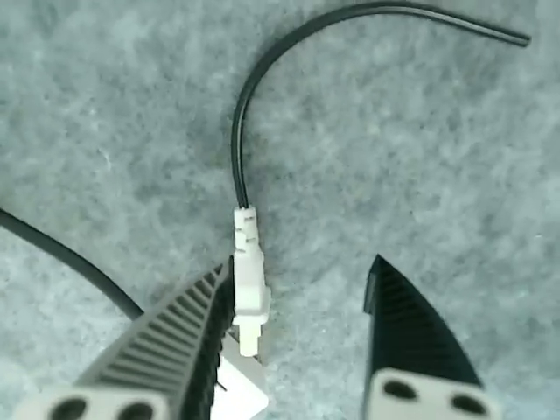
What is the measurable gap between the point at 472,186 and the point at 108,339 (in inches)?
5.61

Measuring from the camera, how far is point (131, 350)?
8.8cm

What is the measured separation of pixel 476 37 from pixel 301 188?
6.3 centimetres

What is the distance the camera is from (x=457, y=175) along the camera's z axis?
5.03 inches

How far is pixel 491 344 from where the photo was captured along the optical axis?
16.5 cm

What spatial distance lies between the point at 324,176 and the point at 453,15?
2.15 inches

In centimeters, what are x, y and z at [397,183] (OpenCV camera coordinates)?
(4.0, -0.7, 12.8)

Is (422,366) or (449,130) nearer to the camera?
(422,366)

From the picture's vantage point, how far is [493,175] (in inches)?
5.07

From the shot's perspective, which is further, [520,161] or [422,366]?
[520,161]

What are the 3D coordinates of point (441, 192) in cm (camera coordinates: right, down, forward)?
(5.5, -0.5, 13.0)

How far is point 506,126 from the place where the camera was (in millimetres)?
121

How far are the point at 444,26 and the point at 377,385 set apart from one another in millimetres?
90

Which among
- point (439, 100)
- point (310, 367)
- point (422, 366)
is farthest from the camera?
point (310, 367)

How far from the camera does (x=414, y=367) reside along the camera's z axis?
8.1cm

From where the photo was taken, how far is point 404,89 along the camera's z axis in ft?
0.369

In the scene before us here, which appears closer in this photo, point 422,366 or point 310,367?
point 422,366

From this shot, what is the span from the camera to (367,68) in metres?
0.109

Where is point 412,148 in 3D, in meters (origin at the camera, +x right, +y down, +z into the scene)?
(0.043, -0.018, 0.122)

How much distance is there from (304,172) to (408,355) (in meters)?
0.060

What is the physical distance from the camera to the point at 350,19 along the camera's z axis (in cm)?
10.3

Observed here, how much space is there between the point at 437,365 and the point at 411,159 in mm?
64

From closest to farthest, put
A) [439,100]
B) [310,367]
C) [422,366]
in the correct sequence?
[422,366]
[439,100]
[310,367]
